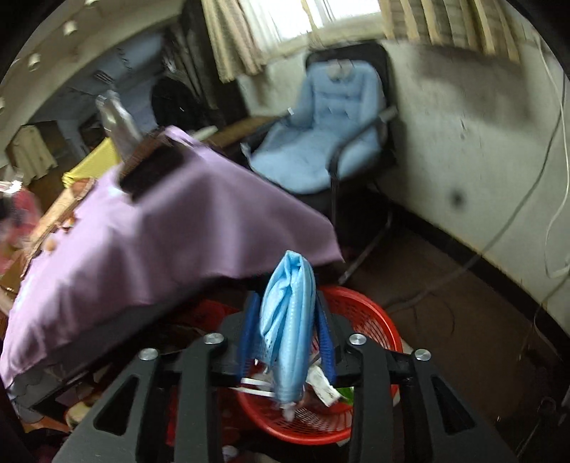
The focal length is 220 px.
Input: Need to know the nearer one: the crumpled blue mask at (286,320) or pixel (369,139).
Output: The crumpled blue mask at (286,320)
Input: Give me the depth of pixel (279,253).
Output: About 210 mm
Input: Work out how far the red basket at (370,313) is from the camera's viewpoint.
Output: About 250 mm
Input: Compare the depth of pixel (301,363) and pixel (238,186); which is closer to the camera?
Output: Pixel (301,363)
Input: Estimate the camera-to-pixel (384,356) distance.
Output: About 64 mm
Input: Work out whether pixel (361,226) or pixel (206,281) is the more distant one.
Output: Pixel (361,226)
